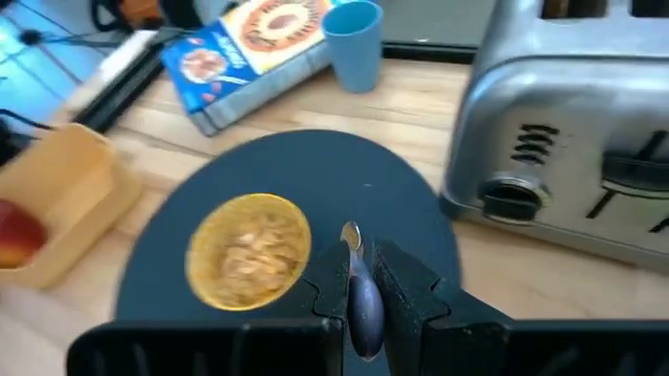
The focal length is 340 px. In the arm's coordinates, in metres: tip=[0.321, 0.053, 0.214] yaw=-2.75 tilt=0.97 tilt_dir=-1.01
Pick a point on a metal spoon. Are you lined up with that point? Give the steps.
Metal spoon: at (362, 292)
Where the gripper would land if lowered vertically: (407, 353)
Gap right in the image ≈ 0.001 m
Gap up in the image ≈ -0.019 m, after correcting for the viewing angle (in raw pixels, the point is above the landing spot)
Image right, in the arm's axes = (cos(yaw), sin(yaw)) = (cos(-2.75), sin(-2.75)) = (-0.924, -0.382)
Image up, in the arm's axes = (-sin(yaw), cos(yaw)) = (0.382, -0.924)
Move = gap right × image right + gap up × image up = 0.001 × (-0.924, -0.382) + (-0.019) × (0.382, -0.924) = (-0.008, 0.017) m
Goal = tip + move = (0.321, 0.053) + (-0.008, 0.017) = (0.313, 0.070) m
Length of the move = √((-0.008)² + 0.017²) = 0.019 m
Lined up (within 0.02 m)? 0.019 < 0.02, so yes
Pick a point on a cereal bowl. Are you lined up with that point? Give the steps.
Cereal bowl: at (249, 251)
Where the gripper would land if lowered vertically: (407, 353)
Gap right in the image ≈ -0.135 m
Gap up in the image ≈ 0.086 m
Image right, in the arm's axes = (cos(yaw), sin(yaw)) = (cos(-2.75), sin(-2.75)) = (-0.924, -0.382)
Image up, in the arm's axes = (-sin(yaw), cos(yaw)) = (0.382, -0.924)
Move = gap right × image right + gap up × image up = -0.135 × (-0.924, -0.382) + 0.086 × (0.382, -0.924) = (0.158, -0.028) m
Goal = tip + move = (0.321, 0.053) + (0.158, -0.028) = (0.479, 0.025) m
Length of the move = √(0.158² + (-0.028)²) = 0.160 m
Lined up (within 0.02 m)? 0.160 ≥ 0.02, so no
